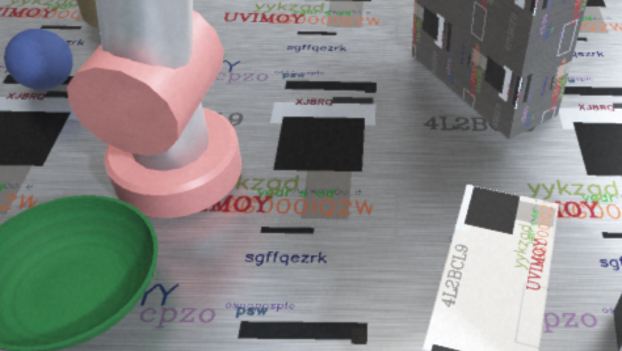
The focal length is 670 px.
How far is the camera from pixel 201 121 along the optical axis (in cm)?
54.0

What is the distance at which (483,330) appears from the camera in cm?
36.7

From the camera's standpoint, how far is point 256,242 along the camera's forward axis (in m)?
0.532

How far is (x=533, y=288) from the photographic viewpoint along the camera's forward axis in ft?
1.256

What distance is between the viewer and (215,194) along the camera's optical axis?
0.553 meters

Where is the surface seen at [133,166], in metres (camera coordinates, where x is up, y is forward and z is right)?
(0.007, 0.549, -0.137)

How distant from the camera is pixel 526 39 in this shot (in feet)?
1.689

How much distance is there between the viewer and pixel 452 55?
0.620 metres

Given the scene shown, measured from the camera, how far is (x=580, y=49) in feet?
2.231

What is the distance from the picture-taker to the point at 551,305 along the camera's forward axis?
18.54 inches

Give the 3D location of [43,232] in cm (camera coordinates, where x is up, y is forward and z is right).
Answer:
(-4.2, 53.3, -19.6)
